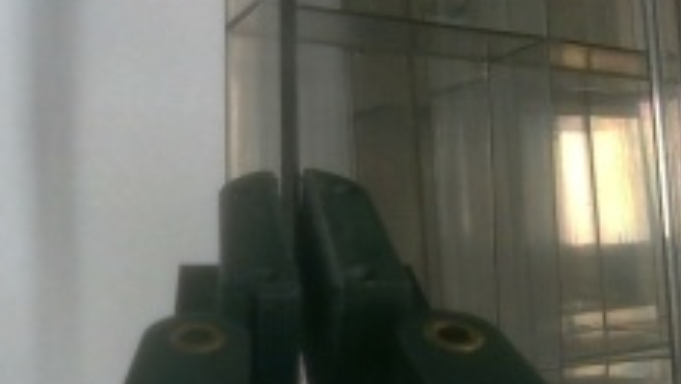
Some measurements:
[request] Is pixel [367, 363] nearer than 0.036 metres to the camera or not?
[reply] no
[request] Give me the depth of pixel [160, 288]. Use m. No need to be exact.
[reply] 0.19 metres
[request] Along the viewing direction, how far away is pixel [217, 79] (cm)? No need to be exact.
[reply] 20 centimetres
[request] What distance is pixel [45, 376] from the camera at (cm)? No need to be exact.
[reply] 17 centimetres
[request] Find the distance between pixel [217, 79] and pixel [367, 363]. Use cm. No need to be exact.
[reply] 14 centimetres
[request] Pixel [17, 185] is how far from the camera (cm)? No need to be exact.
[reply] 17 centimetres
